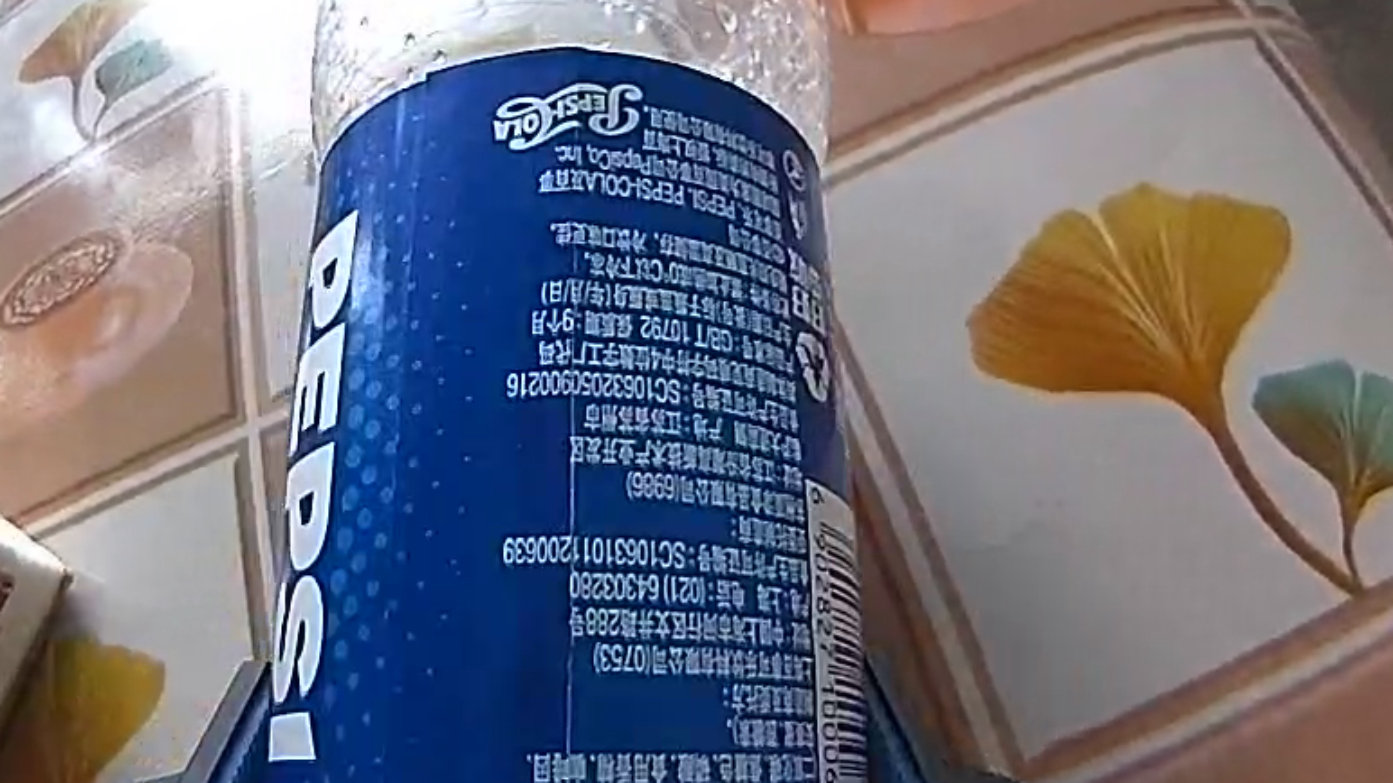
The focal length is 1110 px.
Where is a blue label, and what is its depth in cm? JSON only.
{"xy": [562, 655], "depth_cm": 8.2}
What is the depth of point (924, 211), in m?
0.16
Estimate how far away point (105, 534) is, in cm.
19.7
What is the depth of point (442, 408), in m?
0.09
